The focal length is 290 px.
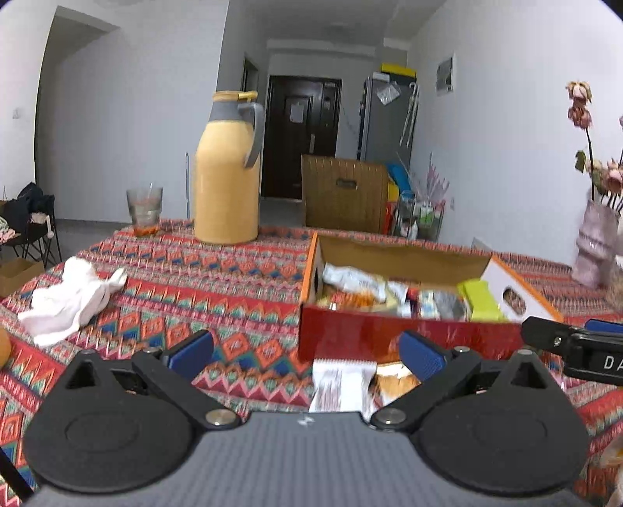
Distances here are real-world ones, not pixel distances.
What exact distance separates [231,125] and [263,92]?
4326mm

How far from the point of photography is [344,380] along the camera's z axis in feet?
0.789

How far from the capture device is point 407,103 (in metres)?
2.644

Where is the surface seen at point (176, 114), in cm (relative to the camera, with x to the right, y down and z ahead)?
(-126.6, -140.9, 235.8)

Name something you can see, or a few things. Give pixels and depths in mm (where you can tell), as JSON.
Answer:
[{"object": "red-and-orange cardboard box", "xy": [370, 332], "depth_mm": 260}, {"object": "lime-green pack", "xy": [481, 298], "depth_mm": 335}, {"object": "white packet", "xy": [352, 278], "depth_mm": 335}, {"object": "glass", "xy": [143, 210]}, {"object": "tall yellow thermos", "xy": [226, 176], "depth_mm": 524}]

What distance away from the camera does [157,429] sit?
0.048m

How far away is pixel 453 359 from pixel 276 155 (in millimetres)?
4893

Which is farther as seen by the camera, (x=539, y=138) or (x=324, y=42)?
(x=324, y=42)

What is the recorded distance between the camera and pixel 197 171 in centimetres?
53.3

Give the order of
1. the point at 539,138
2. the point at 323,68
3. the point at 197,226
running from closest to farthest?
the point at 197,226 → the point at 539,138 → the point at 323,68

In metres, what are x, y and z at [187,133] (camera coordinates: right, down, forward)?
(-1.142, -1.217, 2.436)

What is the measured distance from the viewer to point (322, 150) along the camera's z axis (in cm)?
457.2

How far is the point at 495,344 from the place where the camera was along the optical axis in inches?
10.10

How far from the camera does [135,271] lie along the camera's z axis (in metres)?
0.423

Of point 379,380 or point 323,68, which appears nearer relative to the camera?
point 379,380

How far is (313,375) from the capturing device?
261 mm

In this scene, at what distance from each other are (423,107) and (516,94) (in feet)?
5.261

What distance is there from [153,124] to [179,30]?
1034 millimetres
